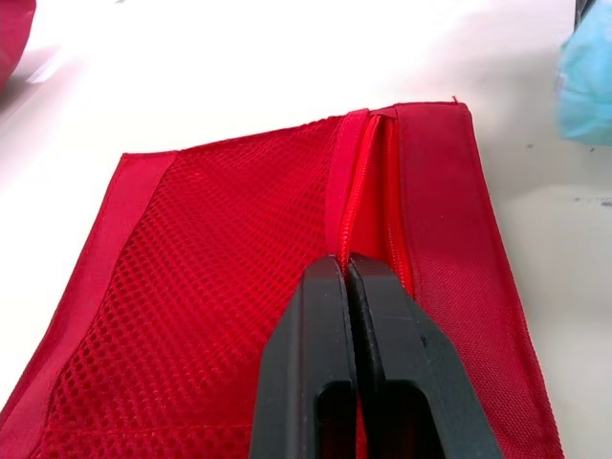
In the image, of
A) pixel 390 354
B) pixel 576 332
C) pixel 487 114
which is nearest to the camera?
pixel 390 354

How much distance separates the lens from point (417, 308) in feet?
0.233

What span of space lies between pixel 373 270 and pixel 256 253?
0.057 metres

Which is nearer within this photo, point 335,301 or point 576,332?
point 335,301

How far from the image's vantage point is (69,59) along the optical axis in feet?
1.266

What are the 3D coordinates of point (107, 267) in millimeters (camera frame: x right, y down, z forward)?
(-83, 15, 154)

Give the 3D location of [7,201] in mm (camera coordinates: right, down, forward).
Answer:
(-185, -18, 229)

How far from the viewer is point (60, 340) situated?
14.0 centimetres

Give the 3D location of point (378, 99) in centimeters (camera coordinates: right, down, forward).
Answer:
(3.5, -6.7, 19.5)

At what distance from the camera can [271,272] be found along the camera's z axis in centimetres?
12.5

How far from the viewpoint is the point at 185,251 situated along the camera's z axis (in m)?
0.144

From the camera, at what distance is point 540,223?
129 millimetres

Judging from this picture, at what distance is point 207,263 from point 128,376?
4.4 cm

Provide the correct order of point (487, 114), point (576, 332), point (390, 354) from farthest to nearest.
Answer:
1. point (487, 114)
2. point (576, 332)
3. point (390, 354)

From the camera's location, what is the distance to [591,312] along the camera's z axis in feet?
0.350

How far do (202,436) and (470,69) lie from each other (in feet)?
0.656

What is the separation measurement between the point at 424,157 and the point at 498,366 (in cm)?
7.7

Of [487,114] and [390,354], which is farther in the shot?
[487,114]

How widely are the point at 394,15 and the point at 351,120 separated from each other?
0.158m

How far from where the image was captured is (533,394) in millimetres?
93

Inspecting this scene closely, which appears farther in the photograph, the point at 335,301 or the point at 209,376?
the point at 209,376

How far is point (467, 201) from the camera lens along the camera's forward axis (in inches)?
5.20

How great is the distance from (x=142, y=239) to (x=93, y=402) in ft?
0.215
